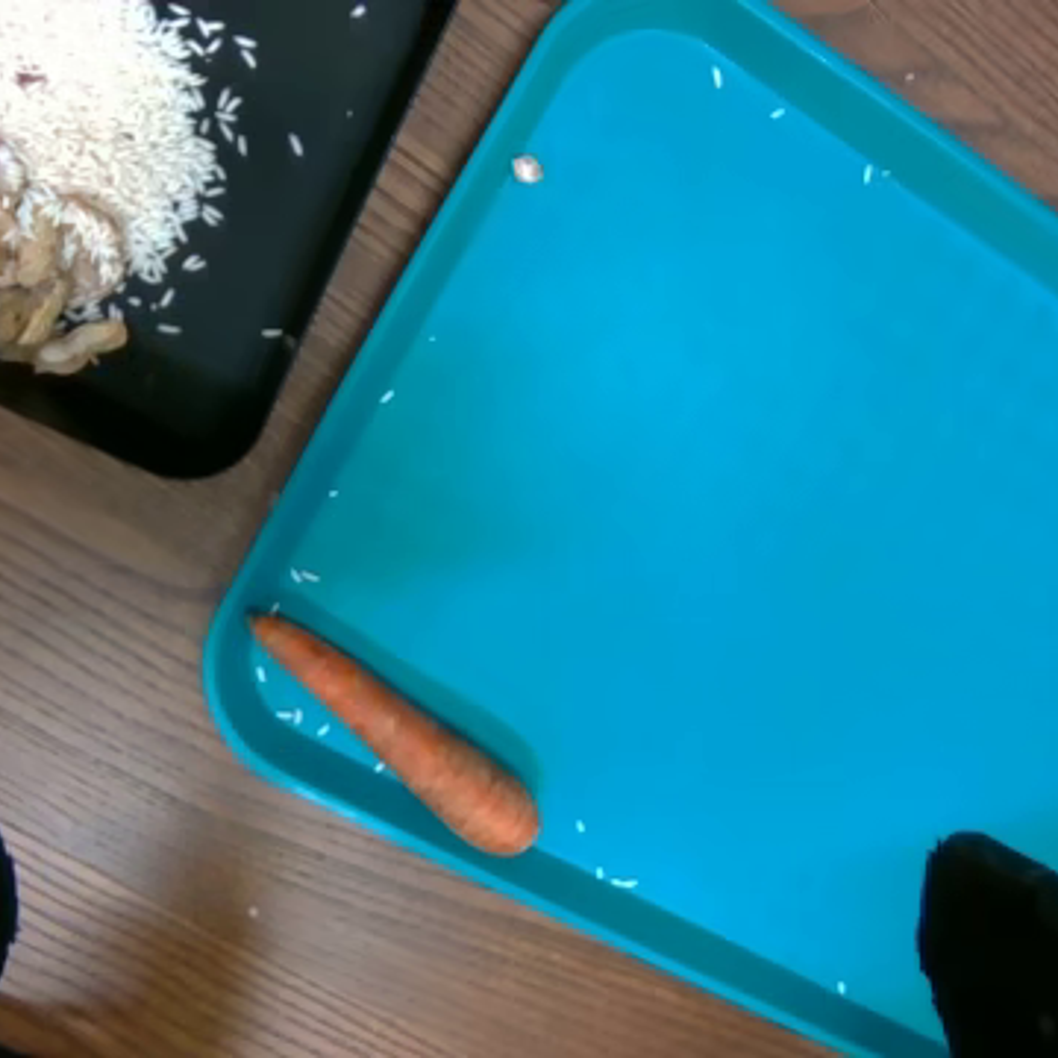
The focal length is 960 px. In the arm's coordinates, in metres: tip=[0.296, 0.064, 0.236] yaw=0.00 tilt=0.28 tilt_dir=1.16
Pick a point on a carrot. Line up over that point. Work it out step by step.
Carrot: at (477, 797)
Spot straight below the gripper: (387, 492)
Gap right in the image ≈ 0.030 m
Gap up in the image ≈ -0.103 m
Image right, in the arm's axes = (cos(yaw), sin(yaw)) = (cos(0.00), sin(0.00)) = (1.000, 0.000)
Image up, in the arm's axes = (-sin(yaw), cos(yaw)) = (0.000, 1.000)
Move = gap right × image right + gap up × image up = 0.030 × (1.000, 0.000) + (-0.103) × (0.000, 1.000) = (0.030, -0.103) m
Goal = tip + move = (0.296, 0.064) + (0.030, -0.103) = (0.326, -0.039) m
Distance to move = √(0.030² + (-0.103)²) = 0.107 m
Lined up already (within 0.02 m)? 0.107 ≥ 0.02, so no
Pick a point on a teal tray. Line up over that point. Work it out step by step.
Teal tray: at (815, 515)
Spot straight below the gripper: (387, 492)
Gap right in the image ≈ 0.155 m
Gap up in the image ≈ -0.009 m
Image right, in the arm's axes = (cos(yaw), sin(yaw)) = (cos(0.00), sin(0.00)) = (1.000, 0.000)
Image up, in the arm's axes = (-sin(yaw), cos(yaw)) = (0.000, 1.000)
Move = gap right × image right + gap up × image up = 0.155 × (1.000, 0.000) + (-0.009) × (0.000, 1.000) = (0.155, -0.009) m
Goal = tip + move = (0.296, 0.064) + (0.155, -0.009) = (0.451, 0.055) m
Distance to move = √(0.155² + (-0.009)²) = 0.155 m
Lined up already (within 0.02 m)? 0.155 ≥ 0.02, so no
